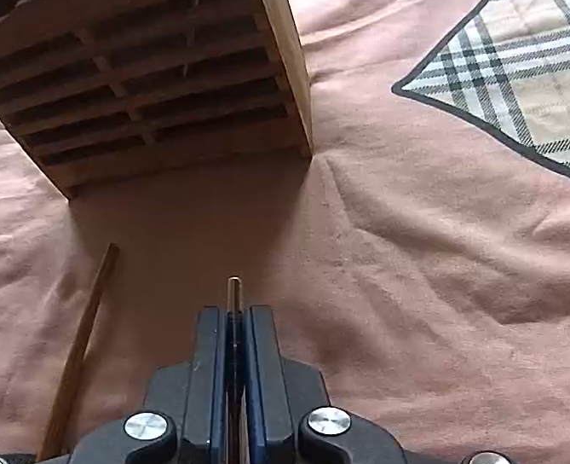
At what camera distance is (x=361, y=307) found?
0.20 m

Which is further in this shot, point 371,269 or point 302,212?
point 302,212

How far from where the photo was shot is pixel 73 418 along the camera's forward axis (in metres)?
0.20

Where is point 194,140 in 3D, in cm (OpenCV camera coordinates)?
(-4.2, -4.3, 24.3)

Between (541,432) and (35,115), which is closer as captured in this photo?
(541,432)

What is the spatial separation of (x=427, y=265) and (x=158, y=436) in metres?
0.14

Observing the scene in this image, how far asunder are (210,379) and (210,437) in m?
0.01

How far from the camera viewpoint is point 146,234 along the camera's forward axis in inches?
9.62

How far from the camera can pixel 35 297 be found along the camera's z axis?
0.787ft

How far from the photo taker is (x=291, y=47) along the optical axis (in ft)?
0.78

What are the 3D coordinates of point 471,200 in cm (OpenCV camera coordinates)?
(7.8, -1.2, 20.8)

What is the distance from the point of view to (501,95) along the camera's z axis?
0.24 metres

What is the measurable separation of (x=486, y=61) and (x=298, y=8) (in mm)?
133

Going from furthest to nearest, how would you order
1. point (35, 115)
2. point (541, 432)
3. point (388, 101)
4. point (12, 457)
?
point (388, 101)
point (35, 115)
point (12, 457)
point (541, 432)

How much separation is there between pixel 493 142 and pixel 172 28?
0.15 m

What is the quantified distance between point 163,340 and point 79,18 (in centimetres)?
13.5

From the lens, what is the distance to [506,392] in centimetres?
15.8

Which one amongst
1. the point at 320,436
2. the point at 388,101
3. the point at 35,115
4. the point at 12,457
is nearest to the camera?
the point at 320,436

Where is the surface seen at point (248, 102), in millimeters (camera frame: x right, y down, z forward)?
(-16, -56, 224)

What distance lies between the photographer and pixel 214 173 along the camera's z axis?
0.26 m

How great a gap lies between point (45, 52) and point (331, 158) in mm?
138

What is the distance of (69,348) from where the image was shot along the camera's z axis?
0.712 ft
